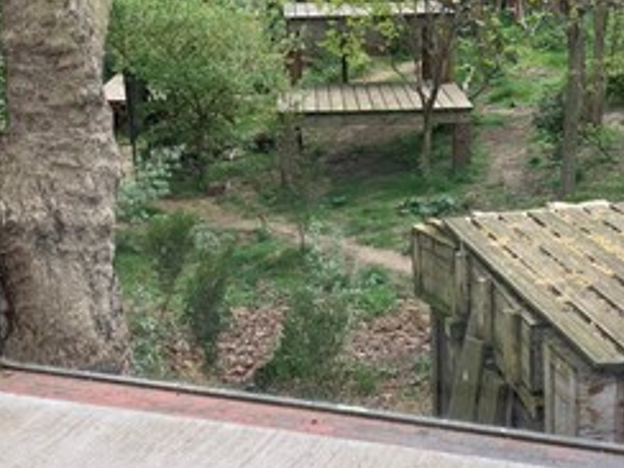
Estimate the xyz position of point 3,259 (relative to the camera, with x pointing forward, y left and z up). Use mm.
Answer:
(5853, 1443, -114)

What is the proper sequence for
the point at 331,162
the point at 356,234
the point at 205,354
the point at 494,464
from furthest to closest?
the point at 331,162
the point at 356,234
the point at 205,354
the point at 494,464

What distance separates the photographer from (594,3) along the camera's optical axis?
779 centimetres

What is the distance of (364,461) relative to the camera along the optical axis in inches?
91.9

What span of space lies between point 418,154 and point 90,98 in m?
2.95

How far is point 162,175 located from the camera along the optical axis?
9.16 metres

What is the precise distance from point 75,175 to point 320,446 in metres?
3.75

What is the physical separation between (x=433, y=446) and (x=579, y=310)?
181 cm

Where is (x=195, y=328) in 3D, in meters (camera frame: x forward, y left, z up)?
(6.16, 0.58, -0.47)

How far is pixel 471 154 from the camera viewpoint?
8.40m

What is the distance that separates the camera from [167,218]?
26.2ft

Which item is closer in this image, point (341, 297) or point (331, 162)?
point (341, 297)

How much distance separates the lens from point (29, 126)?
19.2 feet

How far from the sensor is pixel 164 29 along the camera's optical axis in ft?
35.6

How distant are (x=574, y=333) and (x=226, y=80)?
6.78 m

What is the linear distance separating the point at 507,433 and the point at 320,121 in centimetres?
710

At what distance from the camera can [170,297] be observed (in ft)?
22.0

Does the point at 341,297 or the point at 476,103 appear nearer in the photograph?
the point at 341,297

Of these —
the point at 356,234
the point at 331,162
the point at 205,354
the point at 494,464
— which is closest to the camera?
the point at 494,464

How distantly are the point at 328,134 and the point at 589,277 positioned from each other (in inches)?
200

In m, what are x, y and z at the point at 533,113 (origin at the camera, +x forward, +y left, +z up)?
(8.33, -1.56, 0.85)

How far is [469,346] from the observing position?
495cm

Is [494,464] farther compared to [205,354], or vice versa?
[205,354]
